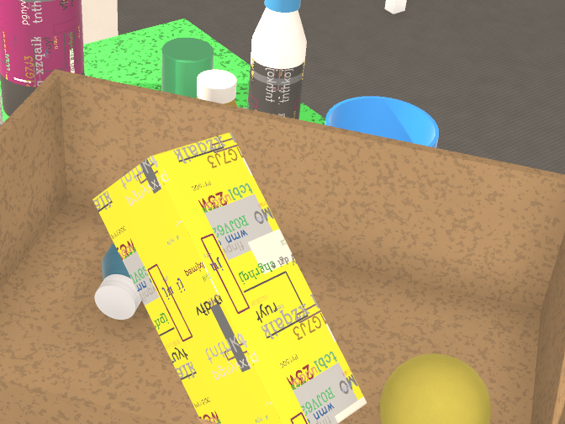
Distance from camera: which is greater, point (96, 322) or point (206, 319)? Tell me briefly.
Looks like point (96, 322).
How far into the scene is the bottle at (277, 60), counting from the camera? Tell me briefly.
Looks like 85.7 cm.
whats closer to the camera point (404, 290) or point (76, 394)
Answer in a sentence.
Point (76, 394) is the nearer one.
how about point (376, 121), is it farther than 100 cm from the camera
Reply YES or NO.
NO
Compute the depth of point (44, 235) in camera coordinates. Answer in a sentence.
Point (44, 235) sits about 79.7 cm away.
Is the gap between the camera and point (231, 200) smaller than 30 cm? Reply YES or NO.
NO
